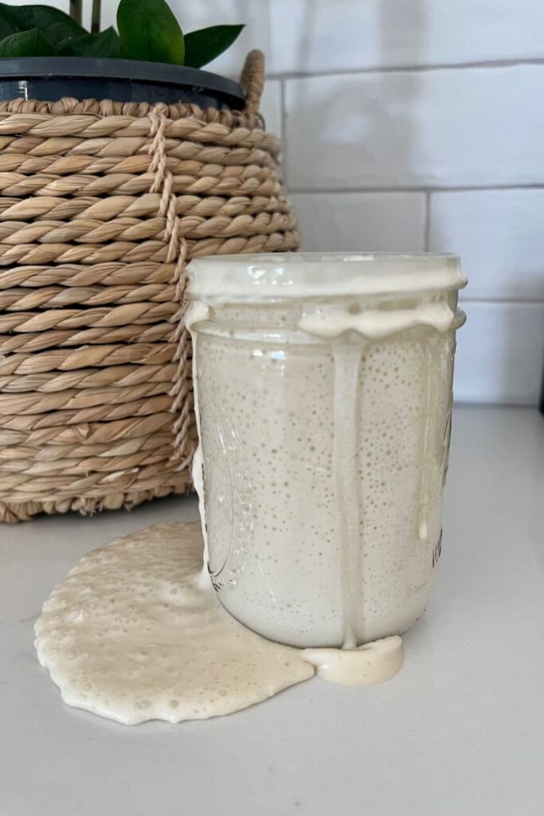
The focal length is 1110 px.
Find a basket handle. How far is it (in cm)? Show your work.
Location: (252, 80)
Edges: (251, 112), (256, 49)
Size in pixels = sqrt((256 - 251)**2 + (112 - 49)**2) = 63 px
Physical size ~ 2.9 cm
Depth = focal length * physical size / size in pixels = 1110 * 2.9 / 63 = 51.1 cm
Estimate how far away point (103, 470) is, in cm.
44.5
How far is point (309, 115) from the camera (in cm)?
62.5
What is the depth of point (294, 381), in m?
0.342
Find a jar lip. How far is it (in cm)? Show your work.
Location: (321, 274)
Edges: (189, 279), (461, 272)
Size in pixels = sqrt((461 - 189)**2 + (279 - 272)**2) = 272 px
Physical size ~ 8.2 cm
Depth = focal length * physical size / size in pixels = 1110 * 8.2 / 272 = 33.5 cm
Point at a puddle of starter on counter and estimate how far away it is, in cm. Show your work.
Location: (172, 637)
Edges: (41, 614), (391, 676)
Size in pixels = sqrt((391 - 41)**2 + (676 - 614)**2) = 355 px
Physical size ~ 11.8 cm
Depth = focal length * physical size / size in pixels = 1110 * 11.8 / 355 = 36.9 cm
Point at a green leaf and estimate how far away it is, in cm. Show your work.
Location: (93, 45)
Edges: (57, 47), (120, 43)
Size in pixels = sqrt((120 - 57)**2 + (47 - 43)**2) = 63 px
Physical size ~ 2.5 cm
Depth = focal length * physical size / size in pixels = 1110 * 2.5 / 63 = 44.0 cm
